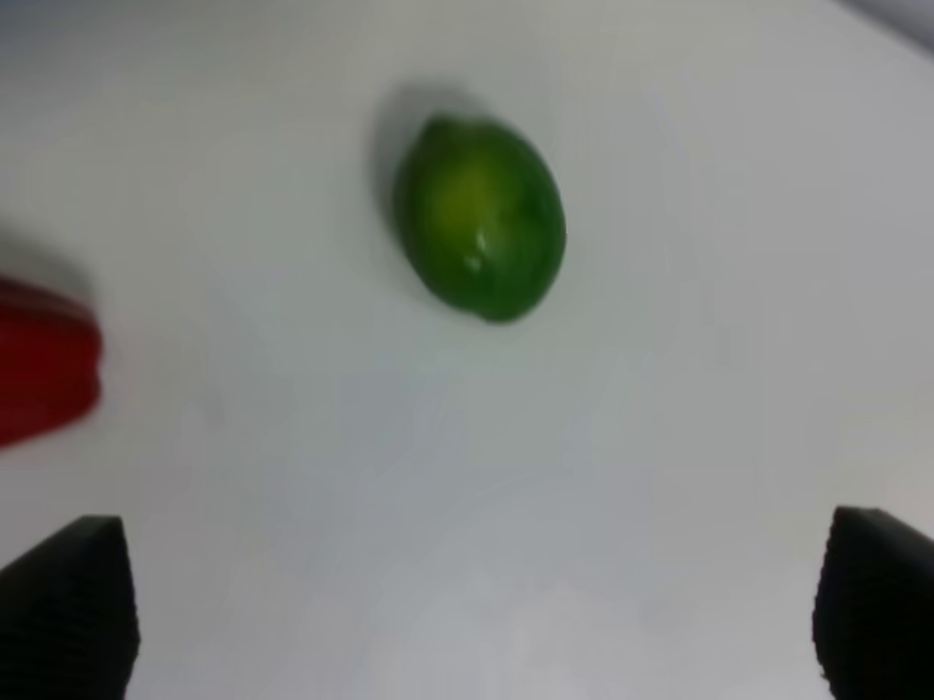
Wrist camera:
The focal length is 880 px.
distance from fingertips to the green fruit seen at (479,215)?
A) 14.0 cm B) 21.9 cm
B
